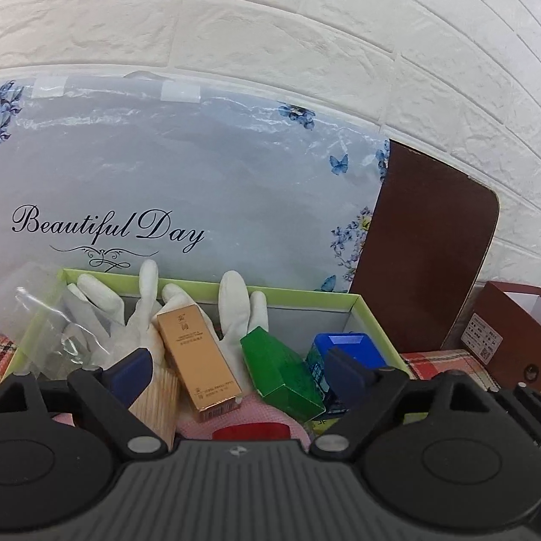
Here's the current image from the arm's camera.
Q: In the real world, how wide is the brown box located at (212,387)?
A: About 3.1 centimeters, judging by the image.
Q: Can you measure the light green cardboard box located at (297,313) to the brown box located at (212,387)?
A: Roughly 13.3 centimeters in a straight line.
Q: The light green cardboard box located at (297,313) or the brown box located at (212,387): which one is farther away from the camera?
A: The light green cardboard box sits farther back.
